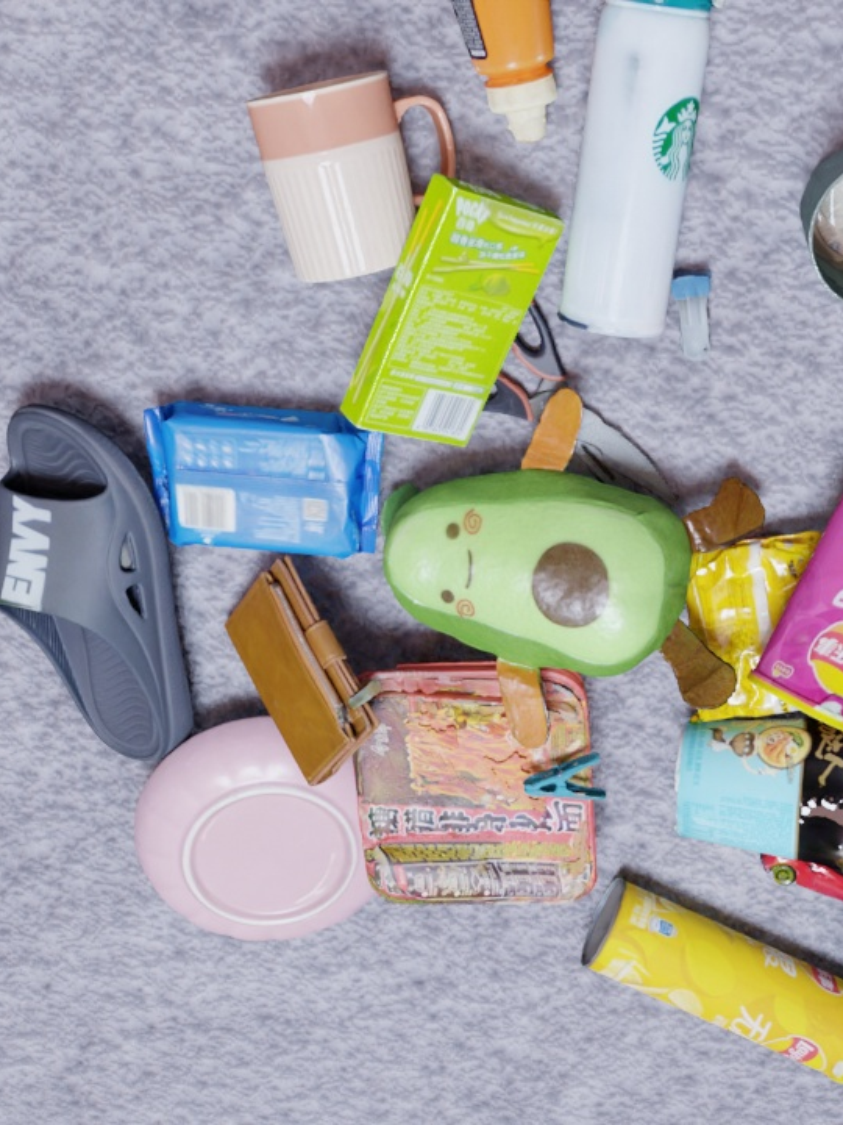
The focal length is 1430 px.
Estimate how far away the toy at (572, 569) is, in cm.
90.0
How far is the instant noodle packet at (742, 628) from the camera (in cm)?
94.3
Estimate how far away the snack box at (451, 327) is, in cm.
86.0
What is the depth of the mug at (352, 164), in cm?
85.0
